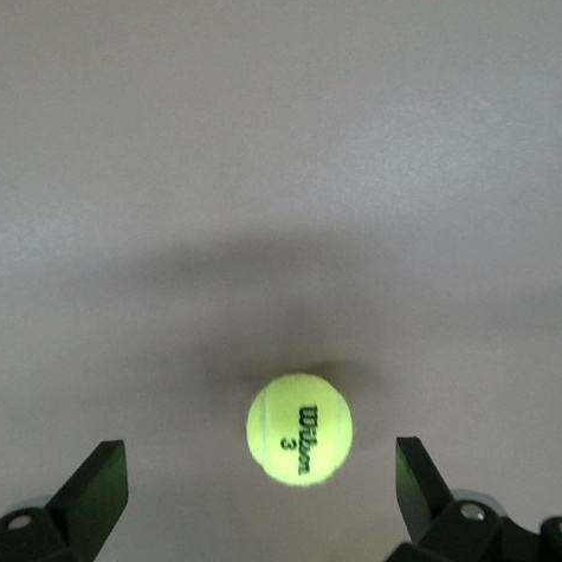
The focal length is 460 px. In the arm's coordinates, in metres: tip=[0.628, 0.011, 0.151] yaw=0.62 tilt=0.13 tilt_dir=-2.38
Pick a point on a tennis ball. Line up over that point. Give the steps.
Tennis ball: pixel (301, 417)
Spot straight below the gripper: (302, 336)
Offset right in the image ≈ 0.004 m
Offset up in the image ≈ -0.035 m
Image right, in the arm's axes = (cos(yaw), sin(yaw)) = (cos(0.62), sin(0.62)) = (0.814, 0.581)
Image up, in the arm's axes = (-sin(yaw), cos(yaw)) = (-0.581, 0.814)
Move = offset right × image right + offset up × image up = 0.004 × (0.814, 0.581) + (-0.035) × (-0.581, 0.814) = (0.024, -0.026) m
New position = tip + move = (0.628, 0.011) + (0.024, -0.026) = (0.652, -0.015) m
Distance to move = √(0.024² + (-0.026)²) = 0.035 m
Lined up before the move (within 0.02 m)? 0.035 ≥ 0.02, so no
